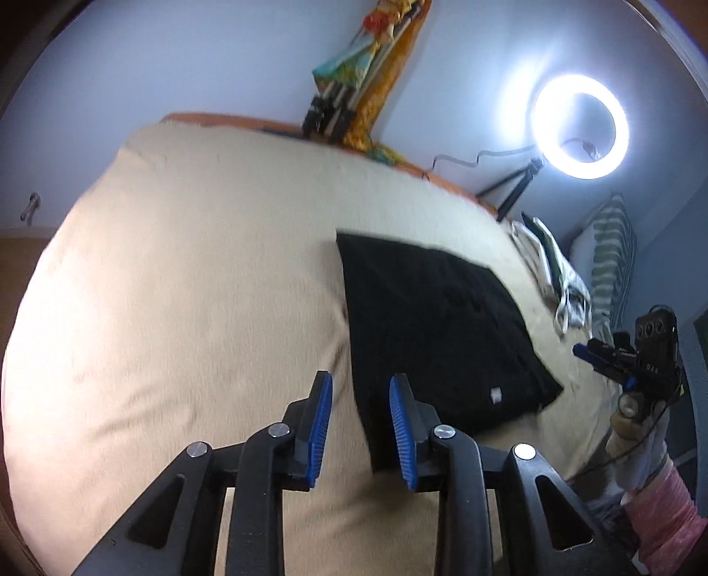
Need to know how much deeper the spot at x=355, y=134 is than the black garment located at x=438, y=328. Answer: Taking the black garment located at x=438, y=328 as the reference, the spot at x=355, y=134 is farther away by 0.160 m.
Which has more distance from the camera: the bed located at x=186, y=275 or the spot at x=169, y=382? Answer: Of the spot at x=169, y=382 and the bed located at x=186, y=275, the one with the larger depth is the bed located at x=186, y=275.
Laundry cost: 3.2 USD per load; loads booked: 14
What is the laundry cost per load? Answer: The laundry cost is 3.2 USD per load.
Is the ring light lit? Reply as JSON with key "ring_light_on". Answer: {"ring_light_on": true}
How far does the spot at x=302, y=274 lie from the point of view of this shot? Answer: The spot at x=302, y=274 has a depth from the camera of 0.224 m.
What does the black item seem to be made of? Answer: Soft fabric
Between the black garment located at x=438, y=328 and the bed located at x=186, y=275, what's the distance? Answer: The estimated distance from the bed located at x=186, y=275 to the black garment located at x=438, y=328 is 0.215 m.
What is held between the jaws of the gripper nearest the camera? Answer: Nothing is held between the gripper's jaws.
